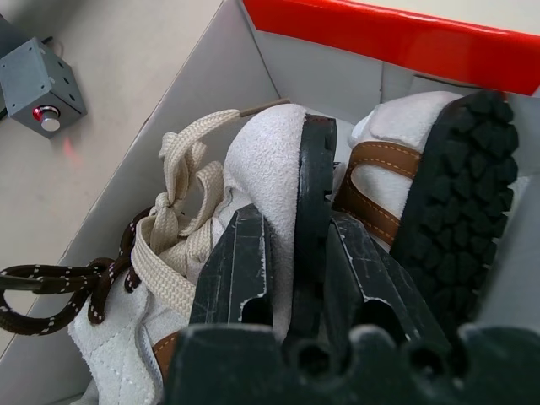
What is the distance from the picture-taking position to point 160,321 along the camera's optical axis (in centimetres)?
10.7

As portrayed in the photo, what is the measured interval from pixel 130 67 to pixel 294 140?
0.226 metres

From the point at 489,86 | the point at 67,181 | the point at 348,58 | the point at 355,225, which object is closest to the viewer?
the point at 355,225

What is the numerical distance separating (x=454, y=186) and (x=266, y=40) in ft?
0.399

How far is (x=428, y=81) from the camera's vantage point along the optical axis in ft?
0.459

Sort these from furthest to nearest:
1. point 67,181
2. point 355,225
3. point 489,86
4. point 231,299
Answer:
point 67,181 > point 489,86 > point 355,225 > point 231,299

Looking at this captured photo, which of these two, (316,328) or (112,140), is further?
(112,140)

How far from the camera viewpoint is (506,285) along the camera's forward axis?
0.419 ft

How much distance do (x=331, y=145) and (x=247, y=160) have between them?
0.024 meters

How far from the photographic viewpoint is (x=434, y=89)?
0.461ft

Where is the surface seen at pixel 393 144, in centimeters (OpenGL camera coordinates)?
(4.1, 1.9, -10.9)

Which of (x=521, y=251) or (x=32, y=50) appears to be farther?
(x=32, y=50)

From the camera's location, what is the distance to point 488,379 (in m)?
0.050

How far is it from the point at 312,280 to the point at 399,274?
2.5cm

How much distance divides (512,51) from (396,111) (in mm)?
37

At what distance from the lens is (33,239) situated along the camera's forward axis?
232 millimetres

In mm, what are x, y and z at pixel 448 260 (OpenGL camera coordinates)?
(57, -19, -105)

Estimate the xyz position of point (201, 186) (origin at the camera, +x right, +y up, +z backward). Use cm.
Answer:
(-2.3, 0.5, -11.6)

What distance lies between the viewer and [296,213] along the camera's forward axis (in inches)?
3.45

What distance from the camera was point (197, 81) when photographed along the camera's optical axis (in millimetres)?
165

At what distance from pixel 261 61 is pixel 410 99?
0.100 meters

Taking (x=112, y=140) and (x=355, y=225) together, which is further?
(x=112, y=140)

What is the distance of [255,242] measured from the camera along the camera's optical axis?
77 mm
